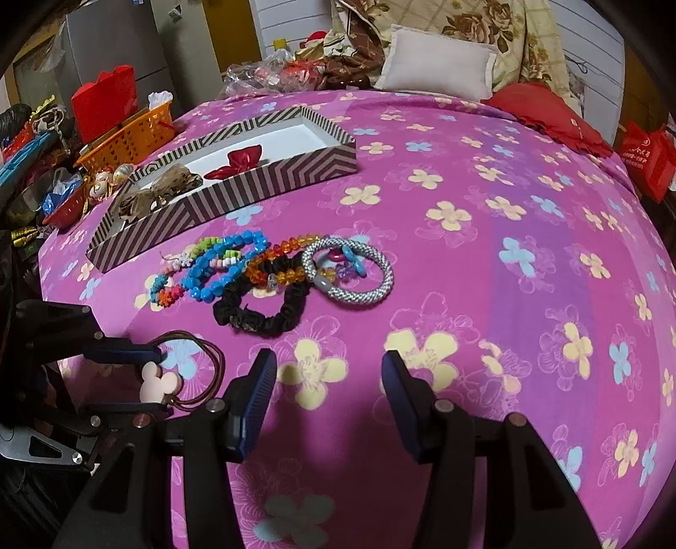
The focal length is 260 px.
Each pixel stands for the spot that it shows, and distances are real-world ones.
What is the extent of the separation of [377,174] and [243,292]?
18.7 cm

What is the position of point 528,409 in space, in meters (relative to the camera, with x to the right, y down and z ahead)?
(0.116, 0.069, 0.102)

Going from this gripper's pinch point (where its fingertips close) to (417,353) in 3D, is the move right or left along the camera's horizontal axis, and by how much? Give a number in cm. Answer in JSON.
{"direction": "right", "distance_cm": 5.1}

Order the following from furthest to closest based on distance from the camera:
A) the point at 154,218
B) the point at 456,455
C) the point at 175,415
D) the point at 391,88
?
the point at 391,88, the point at 154,218, the point at 175,415, the point at 456,455

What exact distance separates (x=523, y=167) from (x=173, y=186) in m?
0.49

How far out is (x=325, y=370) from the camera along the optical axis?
139 millimetres

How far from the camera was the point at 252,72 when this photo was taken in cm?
77.7

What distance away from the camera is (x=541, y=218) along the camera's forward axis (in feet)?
0.63

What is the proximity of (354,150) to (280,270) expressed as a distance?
0.508ft

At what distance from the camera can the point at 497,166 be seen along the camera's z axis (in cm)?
25.7

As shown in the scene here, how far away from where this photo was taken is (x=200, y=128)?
1.803 feet

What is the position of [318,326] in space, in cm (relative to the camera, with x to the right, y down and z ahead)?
(-0.4, 2.3, 15.6)

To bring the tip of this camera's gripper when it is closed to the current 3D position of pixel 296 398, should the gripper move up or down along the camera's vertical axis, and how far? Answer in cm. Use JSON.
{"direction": "down", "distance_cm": 2.3}

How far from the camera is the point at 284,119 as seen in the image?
37.5cm

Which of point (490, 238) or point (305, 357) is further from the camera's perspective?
point (490, 238)

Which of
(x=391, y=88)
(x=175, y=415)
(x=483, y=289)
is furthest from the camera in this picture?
(x=391, y=88)

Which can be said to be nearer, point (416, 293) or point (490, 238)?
point (416, 293)

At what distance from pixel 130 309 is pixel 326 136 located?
0.31 metres

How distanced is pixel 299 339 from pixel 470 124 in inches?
19.76

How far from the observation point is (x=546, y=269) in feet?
0.51

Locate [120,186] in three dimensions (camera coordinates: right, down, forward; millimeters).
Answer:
(-473, -237, 420)

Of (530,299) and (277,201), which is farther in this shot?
(277,201)

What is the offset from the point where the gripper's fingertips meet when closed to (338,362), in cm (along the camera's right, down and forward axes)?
(0.6, 0.5, 1.2)

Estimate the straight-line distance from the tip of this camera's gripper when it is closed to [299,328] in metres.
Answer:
0.04

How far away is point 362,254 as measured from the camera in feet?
0.60

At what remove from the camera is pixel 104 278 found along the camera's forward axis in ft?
0.73

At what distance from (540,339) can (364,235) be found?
0.505 feet
